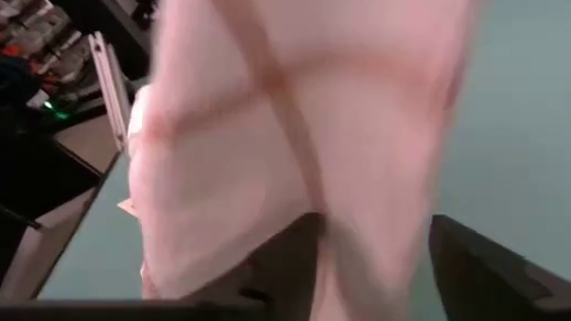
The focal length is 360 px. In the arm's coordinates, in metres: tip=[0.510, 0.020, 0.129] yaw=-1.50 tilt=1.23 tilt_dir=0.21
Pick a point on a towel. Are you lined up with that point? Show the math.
Towel: at (347, 134)
Spot straight below the gripper: (372, 229)
Gap right in the image ≈ 0.001 m
Gap up in the image ≈ 0.017 m
Image right, in the arm's axes = (cos(yaw), sin(yaw)) = (cos(-1.50), sin(-1.50)) = (0.071, -0.997)
Image up, in the arm's axes = (-sin(yaw), cos(yaw)) = (0.997, 0.071)
Move = gap right * image right + gap up * image up = 0.001 * (0.071, -0.997) + 0.017 * (0.997, 0.071) = (0.017, 0.000) m
New position = tip + move = (0.510, 0.020) + (0.017, 0.000) = (0.527, 0.020) m
Length of the move = sqrt(0.017^2 + 0.000^2) = 0.017 m
Lined up (within 0.02 m)? 0.017 < 0.02, so yes
